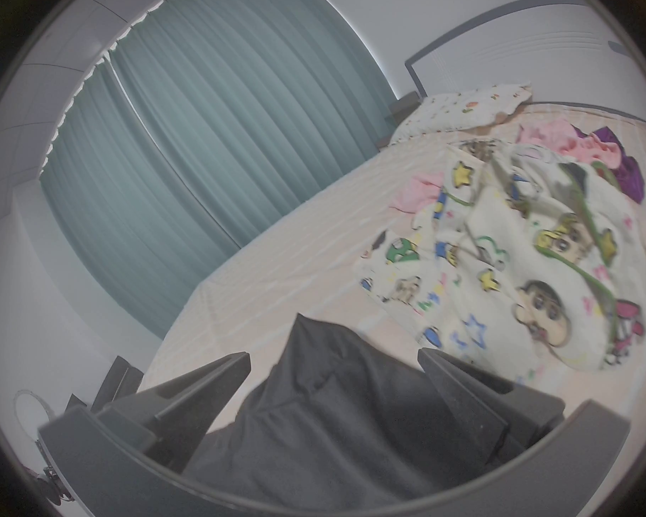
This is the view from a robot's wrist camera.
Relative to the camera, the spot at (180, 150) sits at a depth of 40 inches.
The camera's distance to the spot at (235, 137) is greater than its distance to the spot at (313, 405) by 37 inches.
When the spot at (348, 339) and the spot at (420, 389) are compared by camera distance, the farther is the spot at (348, 339).
